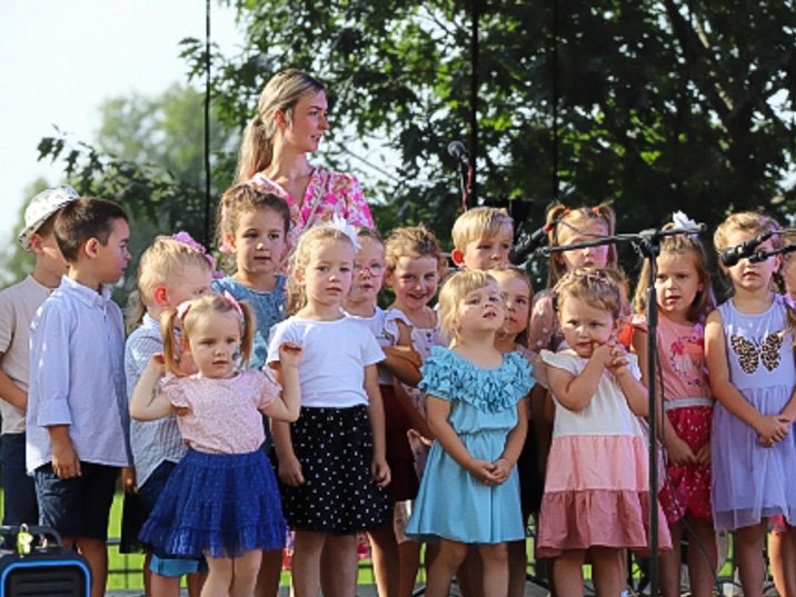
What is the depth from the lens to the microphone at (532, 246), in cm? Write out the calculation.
Edge pixels: (510, 262), (551, 223)
True span across the line of sight ≈ 18.8 cm
Span in pixels = √((551 - 510)² + (262 - 223)²) = 57 px
Focal length ≈ 2800 px
Depth = focal length × true span / span in pixels = 2800 × 18.8 / 57 = 923.5 cm
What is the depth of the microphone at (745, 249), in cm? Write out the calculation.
Edge pixels: (719, 256), (777, 233)
True span across the line of sight ≈ 19.1 cm
Span in pixels = √((777 - 719)² + (256 - 233)²) = 62 px
Depth = focal length × true span / span in pixels = 2800 × 19.1 / 62 = 862.6 cm
